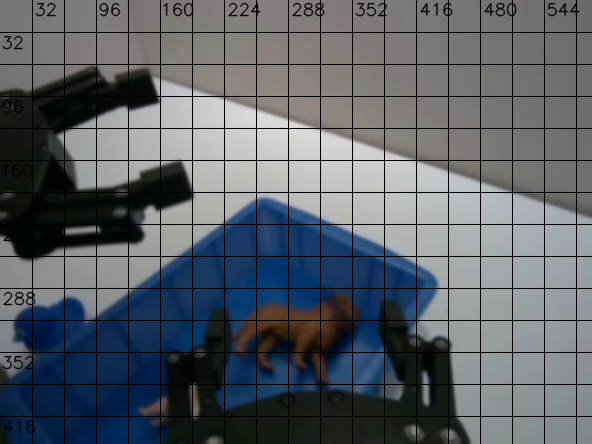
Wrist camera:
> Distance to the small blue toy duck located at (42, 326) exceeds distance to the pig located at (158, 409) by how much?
5.2 cm
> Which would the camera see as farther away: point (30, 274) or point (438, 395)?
Point (30, 274)
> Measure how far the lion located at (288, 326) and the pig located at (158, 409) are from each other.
10.8 cm
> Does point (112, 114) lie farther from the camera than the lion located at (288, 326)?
Yes
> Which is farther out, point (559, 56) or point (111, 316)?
Point (559, 56)
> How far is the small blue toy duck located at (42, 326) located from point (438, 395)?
31.0 cm
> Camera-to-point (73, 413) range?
25.6 cm
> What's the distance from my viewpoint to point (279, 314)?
29.8 cm
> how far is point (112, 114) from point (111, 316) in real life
53.9 cm
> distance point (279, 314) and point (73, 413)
16.2 cm
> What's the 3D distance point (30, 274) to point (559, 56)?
59.2 cm
